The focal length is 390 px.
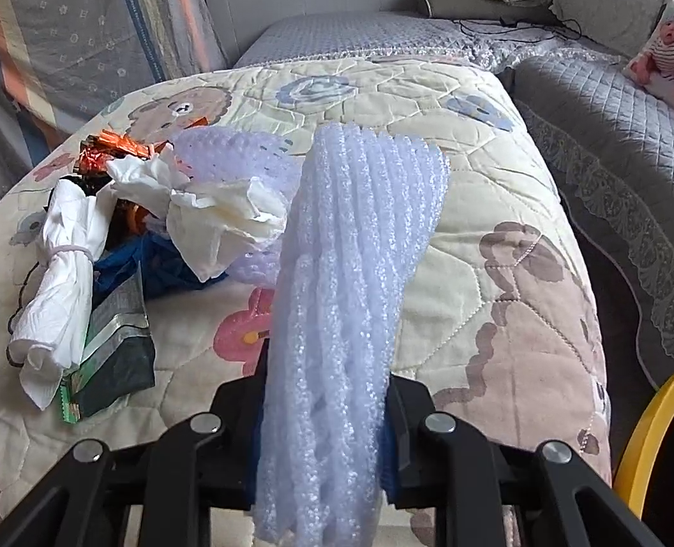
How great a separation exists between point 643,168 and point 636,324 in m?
0.33

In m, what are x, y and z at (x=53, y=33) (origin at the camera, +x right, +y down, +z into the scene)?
(-1.319, -1.099, 1.207)

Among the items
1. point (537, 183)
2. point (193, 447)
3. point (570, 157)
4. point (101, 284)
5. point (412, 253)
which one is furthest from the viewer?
point (570, 157)

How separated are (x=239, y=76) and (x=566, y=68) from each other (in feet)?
3.02

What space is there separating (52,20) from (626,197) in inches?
87.33

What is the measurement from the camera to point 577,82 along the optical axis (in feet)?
2.60

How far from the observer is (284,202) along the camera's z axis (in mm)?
213

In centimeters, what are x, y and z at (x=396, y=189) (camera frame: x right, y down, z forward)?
(2.0, -2.8, 12.9)

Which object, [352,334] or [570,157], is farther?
[570,157]

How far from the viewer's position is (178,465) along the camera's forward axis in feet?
0.22

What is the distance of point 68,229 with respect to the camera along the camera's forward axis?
22.1 centimetres

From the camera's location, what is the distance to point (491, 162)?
313 mm

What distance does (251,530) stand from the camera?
0.14 metres

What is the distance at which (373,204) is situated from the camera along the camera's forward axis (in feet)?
0.41

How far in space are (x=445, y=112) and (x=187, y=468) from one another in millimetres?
415

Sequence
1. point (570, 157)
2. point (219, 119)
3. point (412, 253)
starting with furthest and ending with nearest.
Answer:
point (570, 157), point (219, 119), point (412, 253)

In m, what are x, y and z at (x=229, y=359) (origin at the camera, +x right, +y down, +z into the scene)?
(-0.059, 0.048, 0.209)

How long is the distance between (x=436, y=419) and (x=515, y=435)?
10.7 centimetres

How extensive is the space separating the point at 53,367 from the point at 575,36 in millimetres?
1923

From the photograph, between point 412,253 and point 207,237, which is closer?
point 412,253

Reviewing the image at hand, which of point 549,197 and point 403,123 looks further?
point 403,123

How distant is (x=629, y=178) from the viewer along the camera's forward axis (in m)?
0.60

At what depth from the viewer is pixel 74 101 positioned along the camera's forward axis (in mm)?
1464
